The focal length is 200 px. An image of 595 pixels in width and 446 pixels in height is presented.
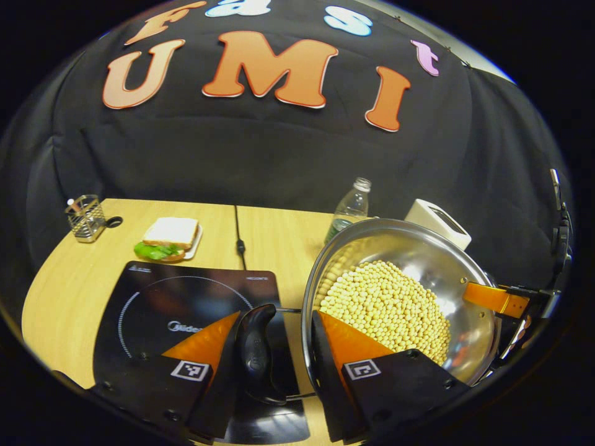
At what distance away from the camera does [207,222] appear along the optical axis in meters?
0.517

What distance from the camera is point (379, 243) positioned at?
9.56 inches

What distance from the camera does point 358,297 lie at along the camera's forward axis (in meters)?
0.202

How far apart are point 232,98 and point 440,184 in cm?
94.3

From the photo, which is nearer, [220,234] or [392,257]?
[392,257]

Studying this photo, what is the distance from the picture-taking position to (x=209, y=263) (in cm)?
38.5

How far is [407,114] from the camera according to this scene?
1.797 ft

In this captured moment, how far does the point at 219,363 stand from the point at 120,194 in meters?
0.823

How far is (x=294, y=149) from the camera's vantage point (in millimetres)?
591

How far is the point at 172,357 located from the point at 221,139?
1.990 feet

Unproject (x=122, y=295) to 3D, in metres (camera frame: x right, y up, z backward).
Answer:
(-0.271, -0.133, -0.199)

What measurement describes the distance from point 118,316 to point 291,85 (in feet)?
2.353

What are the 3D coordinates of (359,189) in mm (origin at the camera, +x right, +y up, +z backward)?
(119, 70, -357)

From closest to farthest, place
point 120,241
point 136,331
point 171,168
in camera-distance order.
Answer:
point 136,331, point 120,241, point 171,168

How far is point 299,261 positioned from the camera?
462mm

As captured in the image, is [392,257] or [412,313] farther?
[392,257]

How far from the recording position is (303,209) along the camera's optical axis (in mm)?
740
